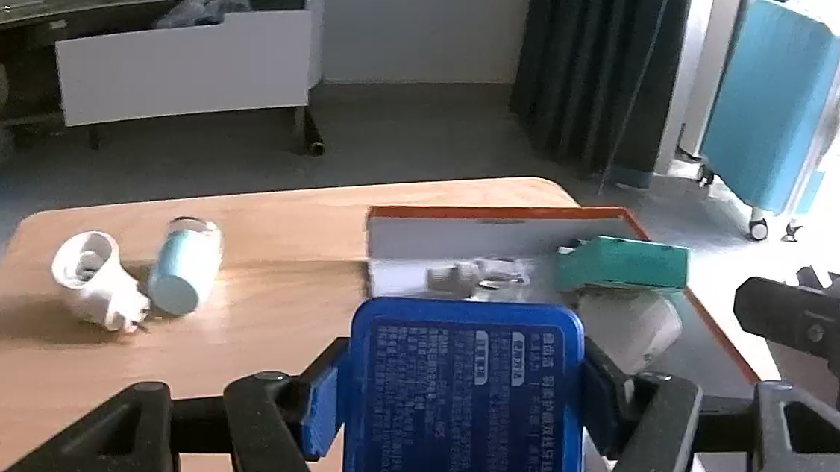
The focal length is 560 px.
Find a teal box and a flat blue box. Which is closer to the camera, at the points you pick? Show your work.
Teal box: pixel (621, 265), depth ≈ 34.6 cm
Flat blue box: pixel (462, 403), depth ≈ 11.8 cm
Depths: 11.8 < 34.6
Answer: flat blue box
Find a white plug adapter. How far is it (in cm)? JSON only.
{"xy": [89, 277], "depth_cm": 31.9}
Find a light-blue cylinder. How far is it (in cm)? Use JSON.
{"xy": [182, 265], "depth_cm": 34.0}
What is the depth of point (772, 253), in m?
1.296
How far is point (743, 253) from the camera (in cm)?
128.2
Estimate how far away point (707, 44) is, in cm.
159.1
